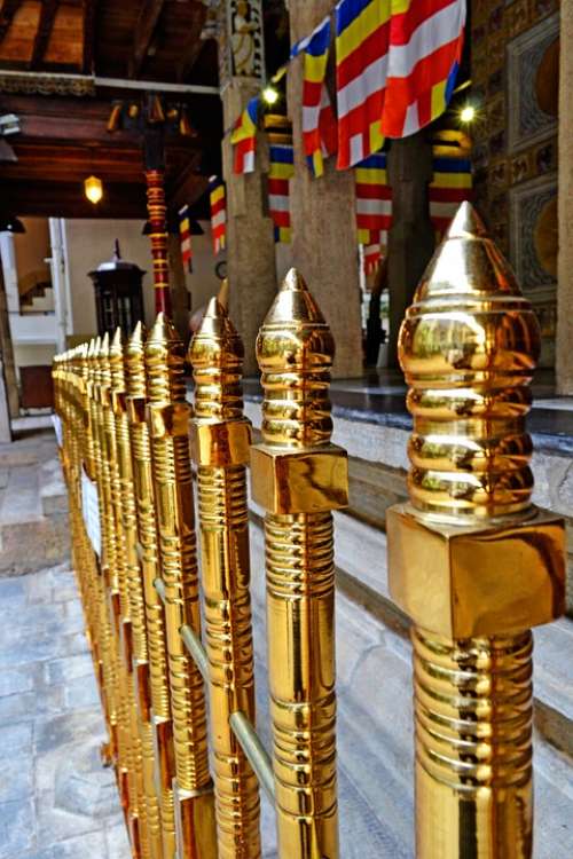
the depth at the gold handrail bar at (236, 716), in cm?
87 cm
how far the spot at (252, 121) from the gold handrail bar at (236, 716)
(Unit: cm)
334 cm
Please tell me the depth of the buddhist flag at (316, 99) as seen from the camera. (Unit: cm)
272 cm
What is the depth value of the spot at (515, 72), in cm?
317 cm
